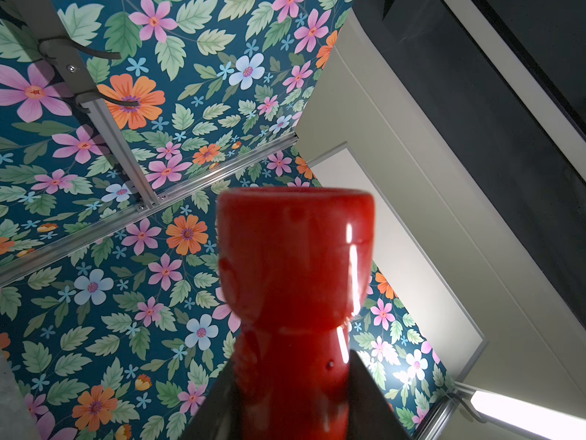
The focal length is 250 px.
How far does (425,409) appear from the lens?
83.0cm

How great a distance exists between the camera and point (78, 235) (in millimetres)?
687

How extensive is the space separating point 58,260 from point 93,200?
0.22 m

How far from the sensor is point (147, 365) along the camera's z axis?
26.40 inches

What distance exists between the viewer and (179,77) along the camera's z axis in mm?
453

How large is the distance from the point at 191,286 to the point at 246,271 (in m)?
0.76

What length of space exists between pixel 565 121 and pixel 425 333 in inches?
42.94

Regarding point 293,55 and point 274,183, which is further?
point 274,183

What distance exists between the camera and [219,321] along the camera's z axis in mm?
743

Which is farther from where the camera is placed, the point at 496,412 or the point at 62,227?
the point at 496,412

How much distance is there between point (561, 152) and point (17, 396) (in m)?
2.08

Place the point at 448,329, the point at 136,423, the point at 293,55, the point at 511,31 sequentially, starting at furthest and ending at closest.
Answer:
the point at 511,31 > the point at 448,329 > the point at 136,423 > the point at 293,55

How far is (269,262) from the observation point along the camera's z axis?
0.07 meters

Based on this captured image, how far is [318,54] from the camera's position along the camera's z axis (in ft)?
1.95

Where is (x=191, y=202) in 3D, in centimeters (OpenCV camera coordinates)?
(-32.7, -5.4, 81.2)

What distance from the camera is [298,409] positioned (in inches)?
2.72

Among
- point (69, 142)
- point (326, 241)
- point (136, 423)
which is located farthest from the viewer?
point (136, 423)

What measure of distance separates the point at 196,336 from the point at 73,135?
21.22 inches

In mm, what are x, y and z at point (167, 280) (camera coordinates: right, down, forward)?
(-368, 166, 736)

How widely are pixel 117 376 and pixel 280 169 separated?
2.417 feet

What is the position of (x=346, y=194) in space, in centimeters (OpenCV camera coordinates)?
(1.5, -0.7, 7.0)

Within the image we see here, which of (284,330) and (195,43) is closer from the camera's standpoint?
(284,330)

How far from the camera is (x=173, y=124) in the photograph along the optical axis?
544 mm
